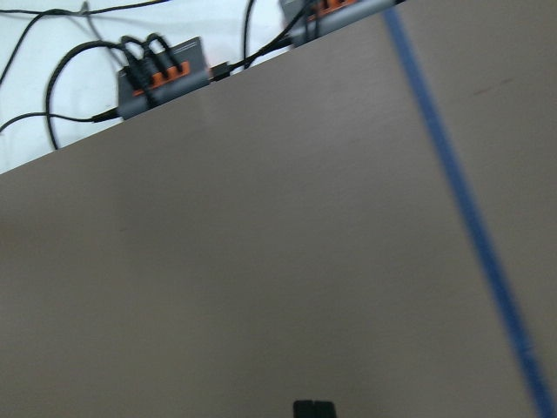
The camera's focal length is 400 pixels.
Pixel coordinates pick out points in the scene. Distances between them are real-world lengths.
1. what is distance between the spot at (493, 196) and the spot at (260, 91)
~16.4 centimeters
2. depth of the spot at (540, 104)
~24.2 centimeters
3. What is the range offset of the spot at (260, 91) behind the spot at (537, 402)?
~6.6 centimeters
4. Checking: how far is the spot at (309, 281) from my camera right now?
~24.9 centimeters
